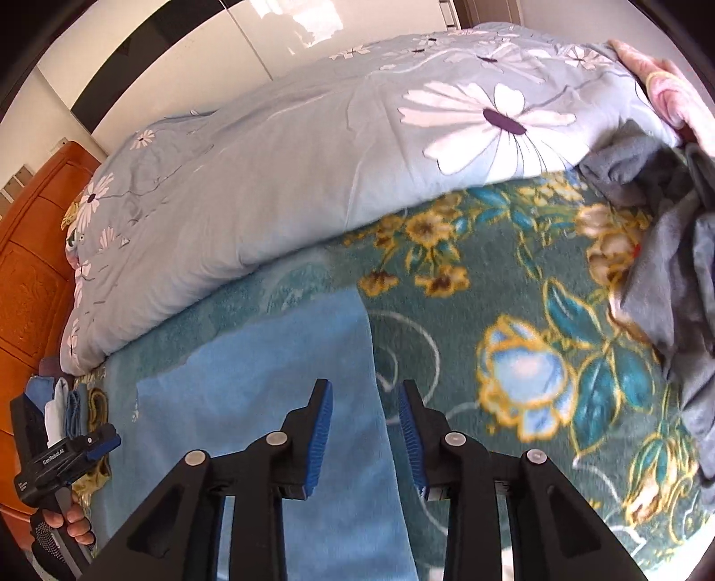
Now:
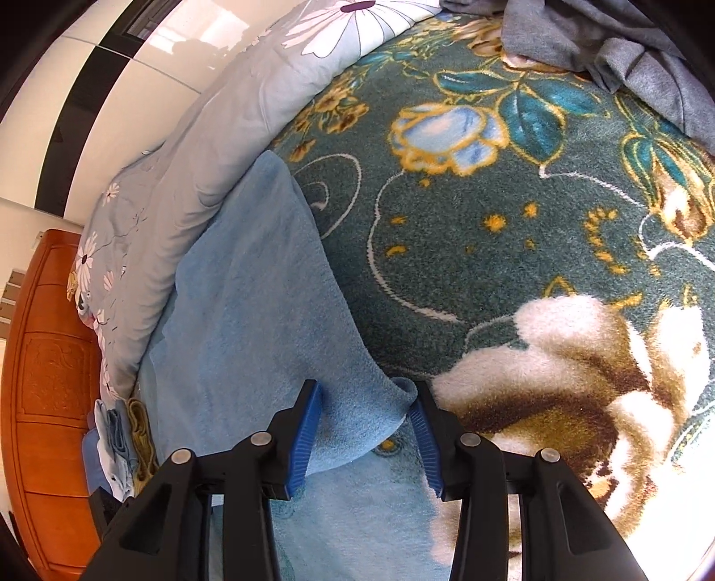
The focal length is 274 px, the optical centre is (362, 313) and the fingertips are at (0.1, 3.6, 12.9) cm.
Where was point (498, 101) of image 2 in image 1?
[584, 364]
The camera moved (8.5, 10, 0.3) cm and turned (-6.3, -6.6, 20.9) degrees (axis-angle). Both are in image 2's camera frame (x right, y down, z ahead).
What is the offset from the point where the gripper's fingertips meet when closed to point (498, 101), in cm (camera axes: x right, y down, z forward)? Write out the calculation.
Same point in image 1: (584, 364)
Lens distortion: too large to triangulate
Depth ≈ 12.4 cm
Right of the camera ≈ 9.0 cm
Down from the camera ≈ -14.0 cm
Offset = (right, down, depth) − fingertips = (9.0, -14.0, 12.4) − (0.1, 3.6, 12.9) = (8.9, -17.6, -0.5) cm
Between the fingers? no
